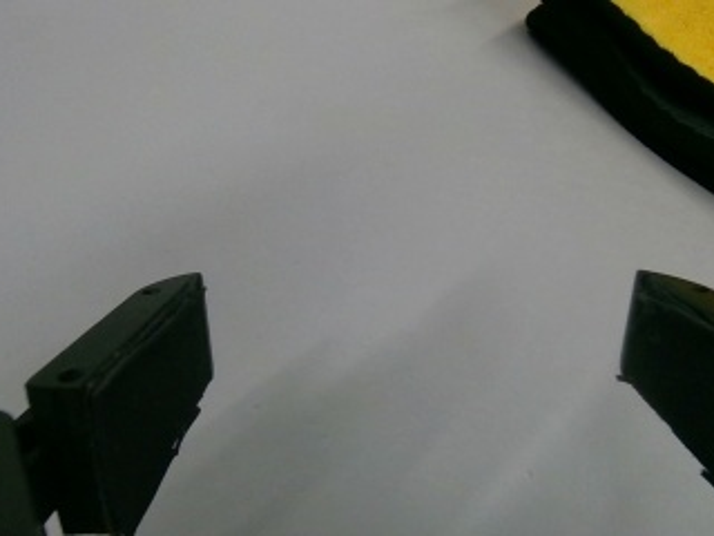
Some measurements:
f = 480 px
Give me the depth of the spot at (141, 407). (Unit: centimetres) Round it. -> 7 centimeters
Is the spot at (494, 463) nearer than 28 centimeters to the camera or not? Reply YES or NO. -> YES
does the spot at (416, 450) sit further than 5.9 centimeters away from the lens
Reply YES or NO. -> YES
